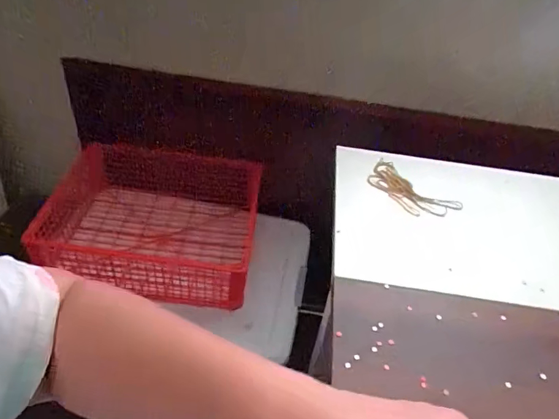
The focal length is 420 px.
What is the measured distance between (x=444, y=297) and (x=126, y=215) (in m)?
0.869

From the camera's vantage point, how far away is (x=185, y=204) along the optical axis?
42.95 inches

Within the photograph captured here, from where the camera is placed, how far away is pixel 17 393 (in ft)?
0.786

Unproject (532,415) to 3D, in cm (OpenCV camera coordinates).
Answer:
(23.3, 18.9, 38.8)

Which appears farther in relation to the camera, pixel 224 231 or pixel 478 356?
pixel 224 231

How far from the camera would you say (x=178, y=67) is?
43.6 cm

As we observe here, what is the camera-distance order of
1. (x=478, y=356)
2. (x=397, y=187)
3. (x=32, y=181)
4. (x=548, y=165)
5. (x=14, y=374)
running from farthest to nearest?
(x=548, y=165) > (x=32, y=181) > (x=397, y=187) > (x=478, y=356) > (x=14, y=374)

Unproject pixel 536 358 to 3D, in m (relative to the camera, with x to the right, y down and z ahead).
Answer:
(0.263, 0.153, 0.433)

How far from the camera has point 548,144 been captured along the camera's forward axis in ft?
3.303

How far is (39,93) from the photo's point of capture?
2.462ft

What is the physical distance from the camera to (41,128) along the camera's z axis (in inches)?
32.25

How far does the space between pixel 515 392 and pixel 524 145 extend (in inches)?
30.88

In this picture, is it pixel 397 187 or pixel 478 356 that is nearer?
pixel 478 356

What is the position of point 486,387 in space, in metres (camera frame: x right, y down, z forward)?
(0.197, 0.170, 0.402)

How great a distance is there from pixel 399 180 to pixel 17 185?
0.812 meters

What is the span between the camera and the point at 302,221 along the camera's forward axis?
115.3cm

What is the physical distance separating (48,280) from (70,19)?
1.097 feet

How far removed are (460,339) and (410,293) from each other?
0.069 m

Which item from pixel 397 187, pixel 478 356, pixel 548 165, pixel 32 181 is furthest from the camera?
pixel 548 165

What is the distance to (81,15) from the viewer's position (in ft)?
1.447

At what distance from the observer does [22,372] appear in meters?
0.242

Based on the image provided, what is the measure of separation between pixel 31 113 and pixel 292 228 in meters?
0.678

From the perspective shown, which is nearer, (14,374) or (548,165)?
(14,374)
